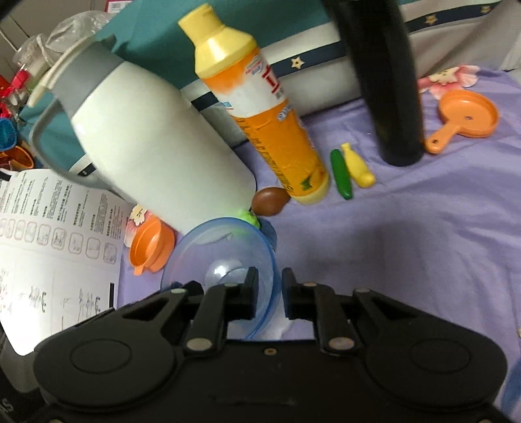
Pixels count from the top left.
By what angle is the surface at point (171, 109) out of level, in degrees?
87°

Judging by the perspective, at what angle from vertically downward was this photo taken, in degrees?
44°

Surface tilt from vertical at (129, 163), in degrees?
3°

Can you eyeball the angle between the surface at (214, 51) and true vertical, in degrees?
37°

